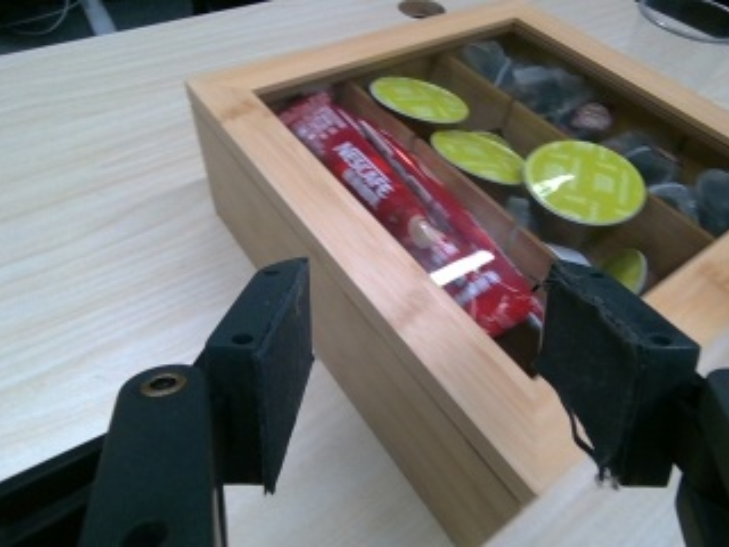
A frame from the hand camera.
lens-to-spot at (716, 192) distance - 23.3 cm.
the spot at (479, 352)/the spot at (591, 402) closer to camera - The spot at (591, 402).
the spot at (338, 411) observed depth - 22.7 cm.
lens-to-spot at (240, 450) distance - 7.6 cm.
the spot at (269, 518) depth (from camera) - 19.7 cm.
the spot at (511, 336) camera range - 17.4 cm.
